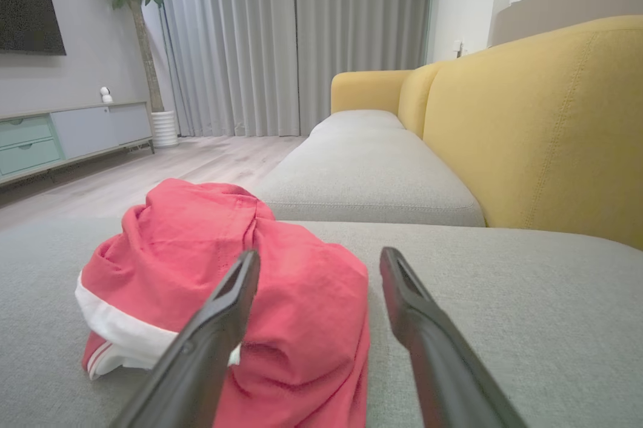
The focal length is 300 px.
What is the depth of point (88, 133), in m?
2.30
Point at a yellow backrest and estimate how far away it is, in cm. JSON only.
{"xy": [563, 113], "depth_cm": 48.0}
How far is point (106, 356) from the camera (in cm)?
20.5
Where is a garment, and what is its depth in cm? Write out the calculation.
Position in the image: (199, 246)
Endpoints: (76, 297), (368, 312)
Size in pixels = √((368 − 76)² + (312 − 297)²) = 292 px
Actual size ≈ 20.4 cm
Depth = focal length × actual size / size in pixels = 300 × 20.4 / 292 = 21.0 cm
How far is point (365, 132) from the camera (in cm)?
136.3
